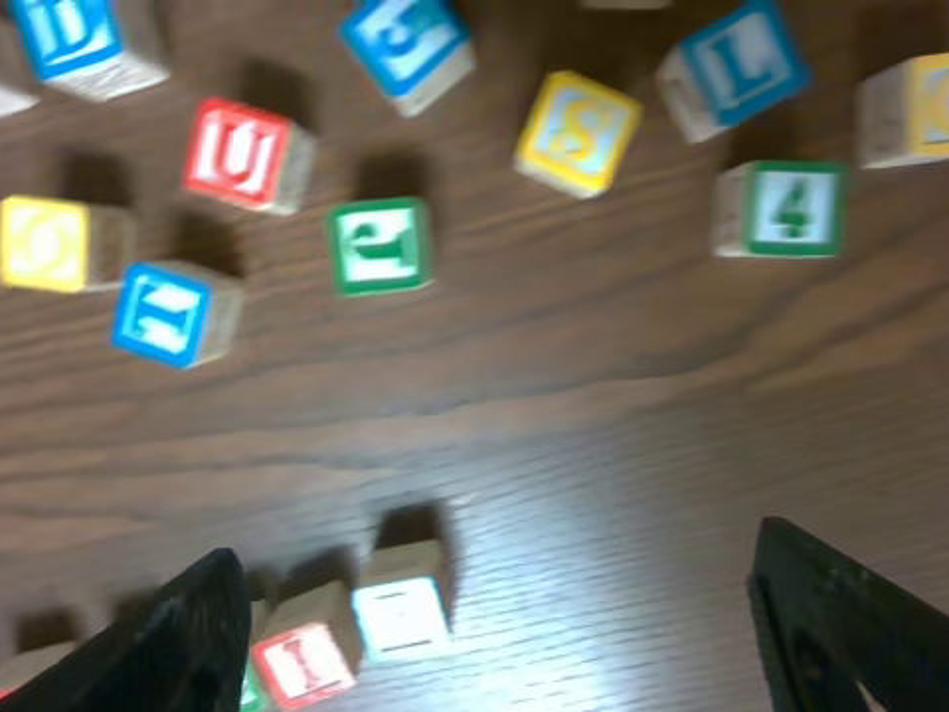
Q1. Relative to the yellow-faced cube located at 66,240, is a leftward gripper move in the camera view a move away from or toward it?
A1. toward

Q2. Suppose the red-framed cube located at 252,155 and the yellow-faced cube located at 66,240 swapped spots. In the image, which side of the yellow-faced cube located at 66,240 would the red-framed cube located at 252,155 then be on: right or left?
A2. left

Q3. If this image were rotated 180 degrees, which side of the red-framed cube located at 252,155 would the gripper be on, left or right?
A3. left

